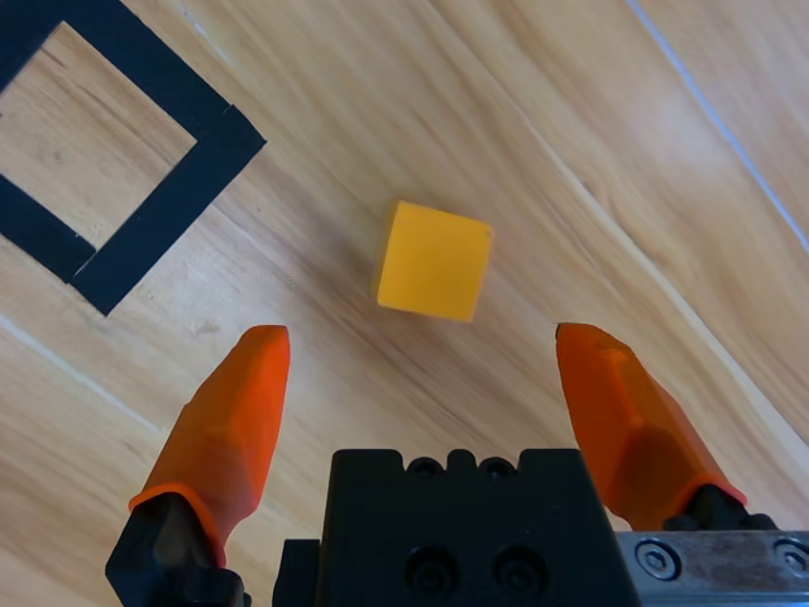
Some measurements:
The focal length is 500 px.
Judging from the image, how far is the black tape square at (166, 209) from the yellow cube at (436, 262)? Measured in 3D, the distance from the black tape square at (166, 209) to the yellow cube at (436, 262) is 12 centimetres.
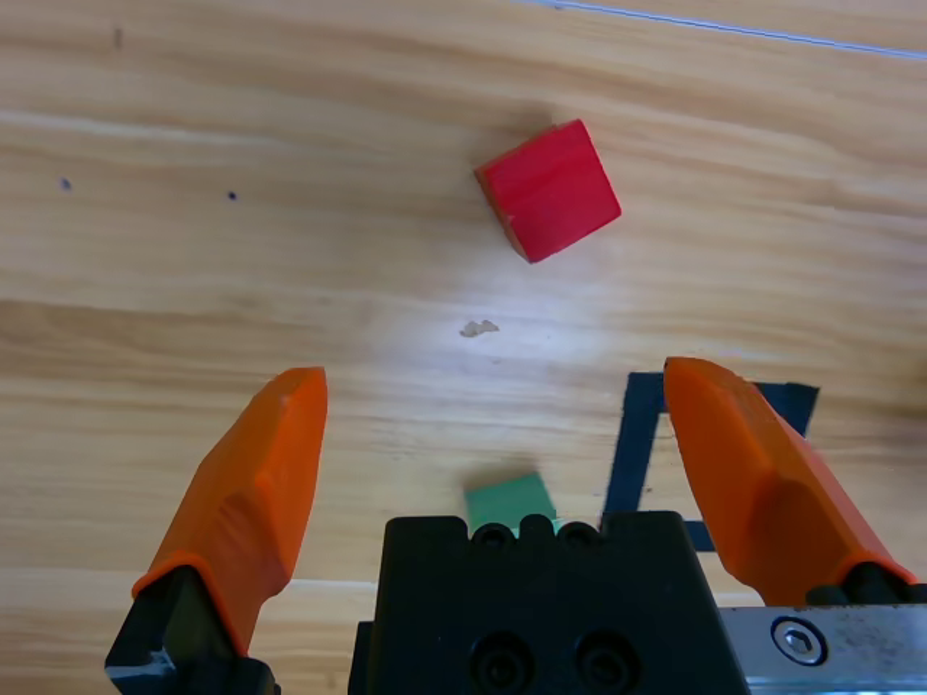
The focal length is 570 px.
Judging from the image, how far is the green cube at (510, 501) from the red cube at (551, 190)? Measured in 3D, the distance from the green cube at (510, 501) to the red cube at (551, 190) is 15 centimetres.
